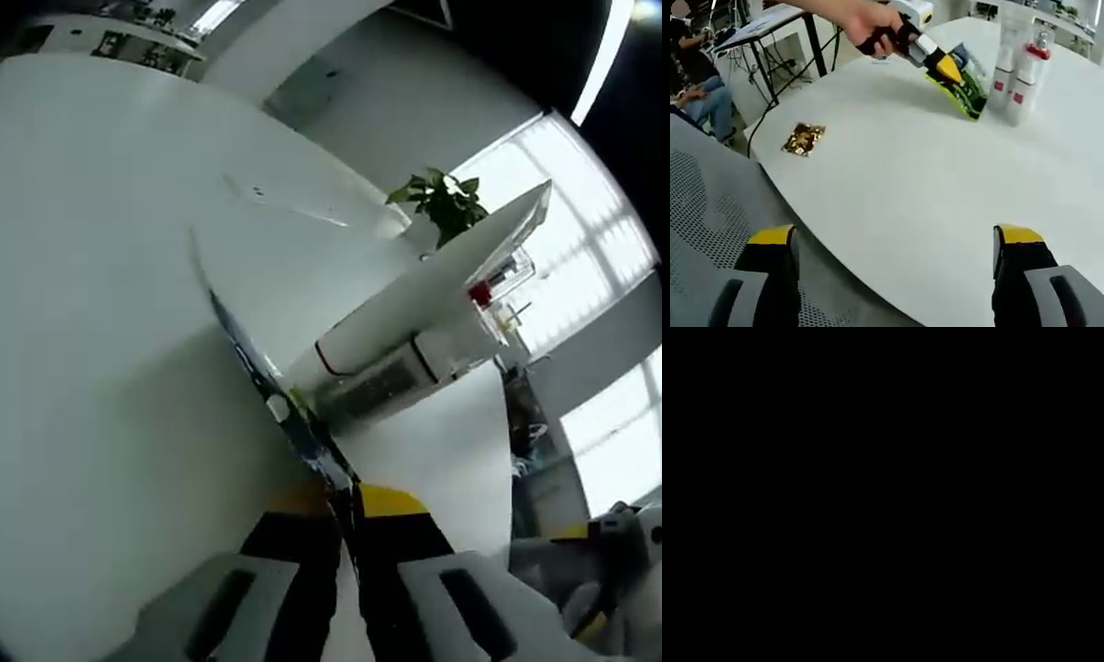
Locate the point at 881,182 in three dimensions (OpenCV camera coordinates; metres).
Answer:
(-0.007, 0.024, 0.250)

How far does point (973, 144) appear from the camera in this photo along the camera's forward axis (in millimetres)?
273

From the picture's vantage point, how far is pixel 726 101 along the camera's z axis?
1165 mm

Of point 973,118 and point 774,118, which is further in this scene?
point 774,118

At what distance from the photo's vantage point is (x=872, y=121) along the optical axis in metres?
0.323

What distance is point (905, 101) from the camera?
34.7 cm

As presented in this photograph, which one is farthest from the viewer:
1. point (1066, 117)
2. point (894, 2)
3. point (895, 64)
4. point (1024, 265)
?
point (895, 64)

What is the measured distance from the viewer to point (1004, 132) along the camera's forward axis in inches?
11.06

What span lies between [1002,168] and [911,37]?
23.6 centimetres

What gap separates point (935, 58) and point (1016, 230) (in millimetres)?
267

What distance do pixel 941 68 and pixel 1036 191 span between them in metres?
0.227

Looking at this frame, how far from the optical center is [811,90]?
0.409 m

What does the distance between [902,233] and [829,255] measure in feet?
0.274

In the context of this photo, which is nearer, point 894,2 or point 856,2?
point 856,2

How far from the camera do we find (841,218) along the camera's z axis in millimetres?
224

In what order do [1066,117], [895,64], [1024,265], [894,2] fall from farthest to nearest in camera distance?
[895,64], [1066,117], [894,2], [1024,265]

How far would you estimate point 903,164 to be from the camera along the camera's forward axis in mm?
264

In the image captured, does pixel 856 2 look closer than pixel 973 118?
Yes

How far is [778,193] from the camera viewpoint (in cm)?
26.1

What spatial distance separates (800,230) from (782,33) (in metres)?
1.845

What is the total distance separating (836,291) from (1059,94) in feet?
1.909

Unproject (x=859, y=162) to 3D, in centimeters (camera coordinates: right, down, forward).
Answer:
(-3.7, -0.2, 27.2)

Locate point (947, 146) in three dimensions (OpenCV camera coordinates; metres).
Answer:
(0.085, -0.024, 0.277)
